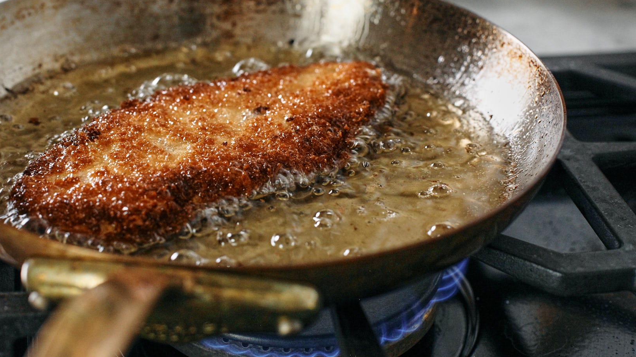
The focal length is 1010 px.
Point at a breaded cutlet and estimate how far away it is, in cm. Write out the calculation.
Position in the image: (196, 148)
Edges: (20, 208), (386, 87)
Span in pixels = √((386 - 20)² + (208 - 87)²) = 385 px
Physical span ≈ 16.5 cm
Distance = focal length × physical span / span in pixels = 1010 × 16.5 / 385 = 43.3 cm
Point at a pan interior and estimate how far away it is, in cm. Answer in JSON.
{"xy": [213, 20], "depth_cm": 53.3}
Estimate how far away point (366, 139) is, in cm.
45.3
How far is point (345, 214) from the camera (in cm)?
40.9
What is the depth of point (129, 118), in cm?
44.8
